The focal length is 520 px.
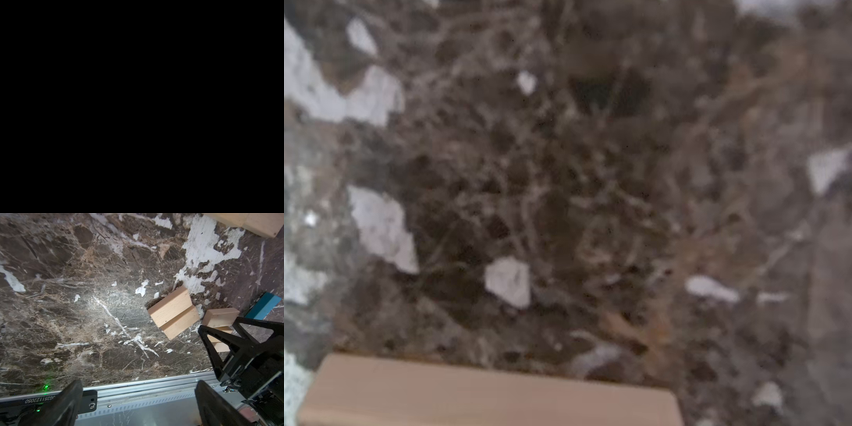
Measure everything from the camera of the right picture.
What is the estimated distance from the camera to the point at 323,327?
0.282 feet

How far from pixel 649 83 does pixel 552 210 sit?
0.069ft

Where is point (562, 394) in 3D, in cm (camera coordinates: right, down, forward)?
(-0.1, 2.7, 8.4)

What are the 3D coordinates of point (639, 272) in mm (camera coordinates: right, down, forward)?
(10, 8, 83)

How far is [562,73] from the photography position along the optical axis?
2.80 inches

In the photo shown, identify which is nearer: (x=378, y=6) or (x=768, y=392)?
(x=378, y=6)

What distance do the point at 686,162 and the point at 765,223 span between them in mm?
15

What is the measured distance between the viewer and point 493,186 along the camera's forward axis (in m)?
0.077

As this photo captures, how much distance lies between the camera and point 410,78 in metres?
0.070

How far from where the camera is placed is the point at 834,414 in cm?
9.5

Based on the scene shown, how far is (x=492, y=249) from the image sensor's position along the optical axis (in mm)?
81

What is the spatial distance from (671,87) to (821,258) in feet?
0.108

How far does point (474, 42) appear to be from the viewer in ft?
0.226

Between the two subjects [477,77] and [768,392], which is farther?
[768,392]

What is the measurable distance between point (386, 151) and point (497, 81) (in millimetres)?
19

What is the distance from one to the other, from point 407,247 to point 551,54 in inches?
1.38

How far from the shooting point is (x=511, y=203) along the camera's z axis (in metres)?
0.078

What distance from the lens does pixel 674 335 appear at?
0.088 meters

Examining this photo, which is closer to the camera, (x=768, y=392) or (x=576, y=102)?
(x=576, y=102)

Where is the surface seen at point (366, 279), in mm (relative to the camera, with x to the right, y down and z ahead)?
(-34, 10, 82)

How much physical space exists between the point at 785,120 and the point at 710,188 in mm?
12
